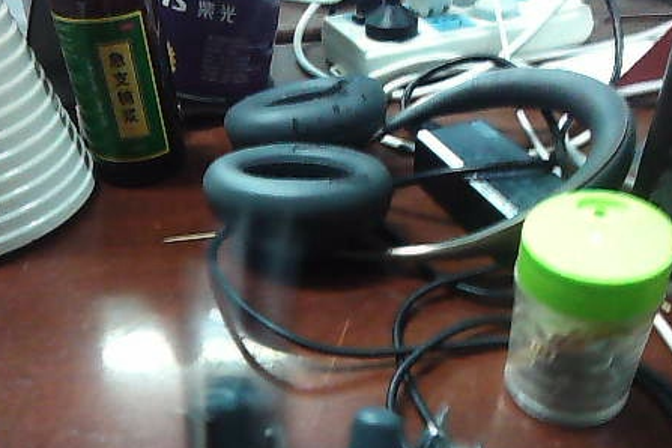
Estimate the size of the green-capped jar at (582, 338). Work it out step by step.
Actual size ~ 9.0 cm
Edges: (569, 424), (607, 192)
Size in the image = sqrt((607 - 569)**2 + (424 - 192)**2) = 235 px
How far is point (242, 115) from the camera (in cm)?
40.3
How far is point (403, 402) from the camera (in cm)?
28.9
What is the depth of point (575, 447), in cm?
26.5
